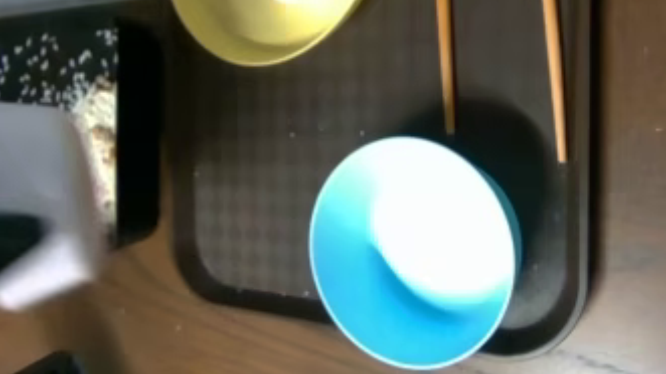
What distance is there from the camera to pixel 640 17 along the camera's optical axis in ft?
1.002

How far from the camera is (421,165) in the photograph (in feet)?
1.177

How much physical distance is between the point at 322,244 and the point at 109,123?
254mm

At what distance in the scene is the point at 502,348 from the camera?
1.165ft

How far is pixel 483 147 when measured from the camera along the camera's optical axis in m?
0.354

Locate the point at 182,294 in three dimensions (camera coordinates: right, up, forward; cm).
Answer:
(-11.2, -8.1, 50.4)

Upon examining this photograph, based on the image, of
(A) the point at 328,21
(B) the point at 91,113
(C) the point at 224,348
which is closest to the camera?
(A) the point at 328,21

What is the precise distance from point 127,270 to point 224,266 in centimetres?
10.7

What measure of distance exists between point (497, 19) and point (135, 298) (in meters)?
0.359

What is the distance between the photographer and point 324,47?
1.350 ft

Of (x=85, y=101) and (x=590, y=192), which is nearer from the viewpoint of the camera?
(x=590, y=192)

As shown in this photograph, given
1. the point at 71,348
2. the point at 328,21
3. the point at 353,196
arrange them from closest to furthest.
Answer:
1. the point at 353,196
2. the point at 328,21
3. the point at 71,348

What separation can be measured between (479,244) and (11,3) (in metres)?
0.463

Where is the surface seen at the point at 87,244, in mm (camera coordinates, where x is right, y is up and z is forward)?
(-131, -30, 360)

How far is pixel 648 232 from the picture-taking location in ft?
1.017

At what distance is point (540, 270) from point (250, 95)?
225 millimetres

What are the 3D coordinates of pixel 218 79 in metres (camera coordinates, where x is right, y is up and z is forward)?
(-0.080, 0.077, 0.467)

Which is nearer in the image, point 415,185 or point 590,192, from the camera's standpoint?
point 590,192

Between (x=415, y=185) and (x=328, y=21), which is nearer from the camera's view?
(x=415, y=185)

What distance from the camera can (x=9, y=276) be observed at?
33.1 cm

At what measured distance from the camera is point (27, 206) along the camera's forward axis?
330 mm

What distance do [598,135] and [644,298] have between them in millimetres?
84

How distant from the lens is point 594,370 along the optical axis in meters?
0.330
